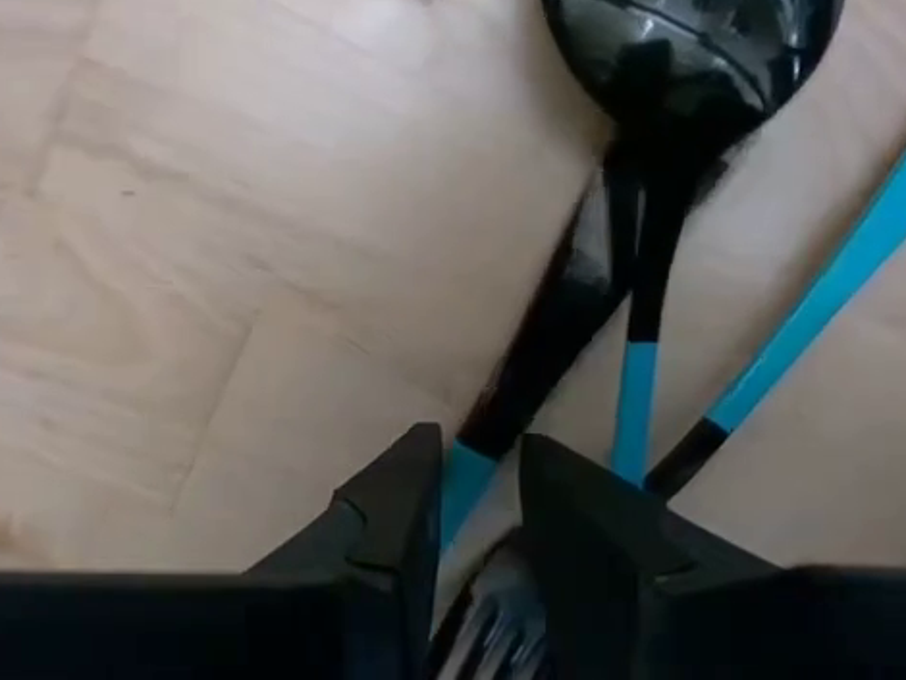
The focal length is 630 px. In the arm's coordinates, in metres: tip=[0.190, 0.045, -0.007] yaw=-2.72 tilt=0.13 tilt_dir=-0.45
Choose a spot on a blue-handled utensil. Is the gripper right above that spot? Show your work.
Blue-handled utensil: at (471, 470)
Where the gripper would land: (486, 434)
Error right in the image ≈ -0.002 m
Error up in the image ≈ -0.007 m
Image right, in the arm's axes = (cos(yaw), sin(yaw)) = (cos(-2.72), sin(-2.72)) = (-0.912, -0.409)
Image up, in the arm's axes = (-sin(yaw), cos(yaw)) = (0.409, -0.912)
Move = error right × image right + error up × image up = -0.002 × (-0.912, -0.409) + (-0.007) × (0.409, -0.912) = (-0.001, 0.007) m
Target = tip + move = (0.190, 0.045) + (-0.001, 0.007) = (0.189, 0.052) m
Distance to move = √((-0.001)² + 0.007²) = 0.007 m
Lined up (within 0.02 m)? 0.007 < 0.02, so yes
